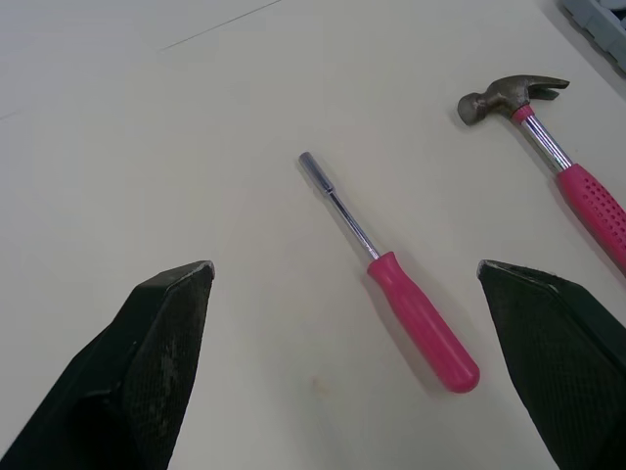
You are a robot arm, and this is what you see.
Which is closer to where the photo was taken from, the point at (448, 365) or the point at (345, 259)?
the point at (448, 365)
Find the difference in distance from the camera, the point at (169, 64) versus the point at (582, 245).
50 mm
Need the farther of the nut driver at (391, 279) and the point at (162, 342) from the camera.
the nut driver at (391, 279)
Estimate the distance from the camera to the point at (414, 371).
218 mm
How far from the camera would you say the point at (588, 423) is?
63 mm
